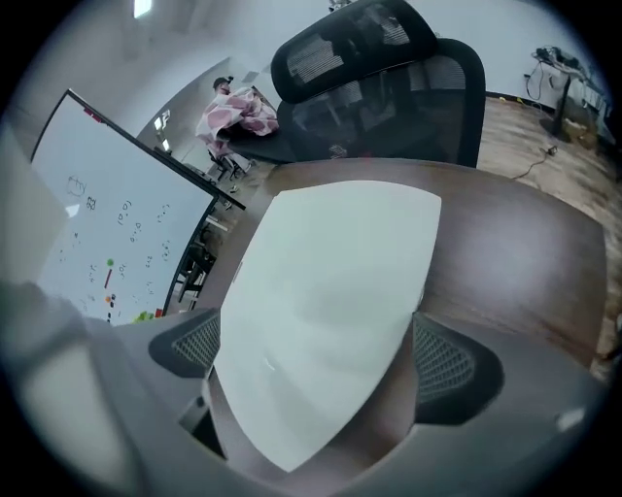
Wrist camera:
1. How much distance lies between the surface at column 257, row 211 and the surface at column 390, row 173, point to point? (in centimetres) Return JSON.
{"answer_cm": 37}
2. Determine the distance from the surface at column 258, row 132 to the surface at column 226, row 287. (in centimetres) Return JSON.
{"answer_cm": 58}
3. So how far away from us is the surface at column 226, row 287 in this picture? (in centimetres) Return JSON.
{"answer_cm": 37}
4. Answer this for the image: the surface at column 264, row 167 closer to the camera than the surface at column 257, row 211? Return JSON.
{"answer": false}
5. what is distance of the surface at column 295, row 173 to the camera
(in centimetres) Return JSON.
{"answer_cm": 40}
